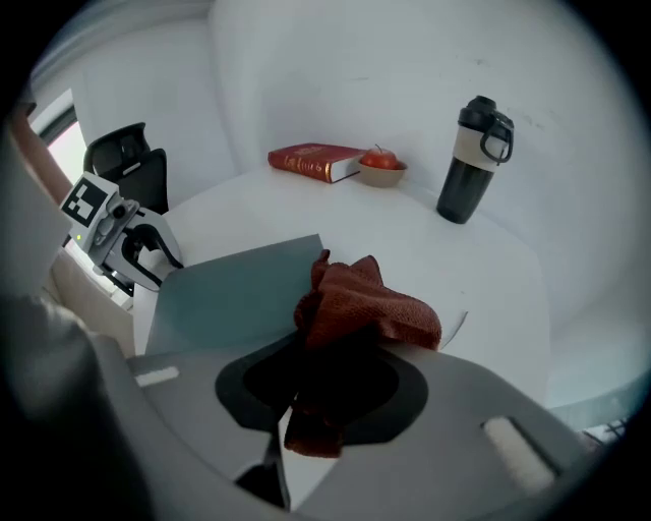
[request] Is the spot at column 182, row 248 out past 0.34 m from the camera? Format: JSON
[reply] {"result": false}
[request] need distance the spot at column 252, row 156 to the spot at column 398, row 247
(in metres) Roughly is fine. Format: JSON
[reply] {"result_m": 1.08}
[request] How far away from the viewer does the spot at column 280, row 304 sit (metres)? Roughly is fine. Format: JSON
[reply] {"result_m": 0.14}
[request] Range to the spot at column 398, row 247 (metres)? Roughly is fine. Format: JSON
[reply] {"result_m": 0.20}
[request] How far does the camera sit from the spot at column 252, row 156 (metres)? Roughly is fine. Format: JSON
[reply] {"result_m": 0.85}
[request] From the camera, how far is the spot at column 244, row 229 (metres)? Roughly is fine. Format: JSON
[reply] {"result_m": 0.24}
[request] Let me check the distance from the spot at column 244, row 229 to the spot at column 182, row 248. (in metres) Roughly is fine. Format: JSON
[reply] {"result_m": 0.13}
[request] From the camera, how far is the spot at column 302, row 188 (metres)? Roughly is fine. Format: JSON
[reply] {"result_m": 0.33}
